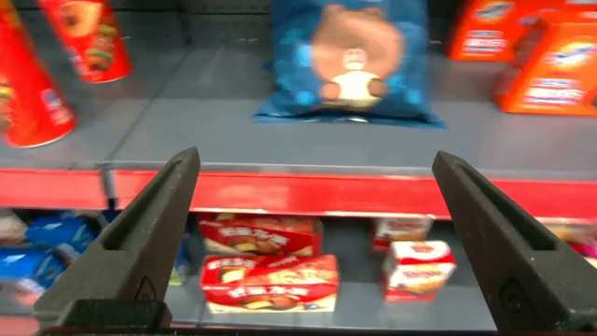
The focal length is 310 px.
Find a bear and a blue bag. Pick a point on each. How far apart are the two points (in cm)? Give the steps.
Bear: at (357, 41), depth ≈ 30.9 cm
Blue bag: at (349, 64), depth ≈ 31.9 cm
Offset across the image ≈ 2.2 cm
Depth offset = 31.9 − 30.9 = 1.0 cm
Total distance = √(offset across the image² + depth offset²) = √(2.2² + 1.0²) = 2.4 cm
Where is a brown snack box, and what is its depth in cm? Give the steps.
Pixel: (247, 234)
Opposite edges: (202, 233), (320, 236)
Size in the image = √((320 − 202)² + (236 − 233)²) = 118 px
Physical size ≈ 26.1 cm
Distance from the camera = focal length × physical size / size in the image = 310 × 26.1 / 118 = 68.6 cm
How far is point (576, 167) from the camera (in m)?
0.294
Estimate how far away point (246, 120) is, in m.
0.364
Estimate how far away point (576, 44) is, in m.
0.309
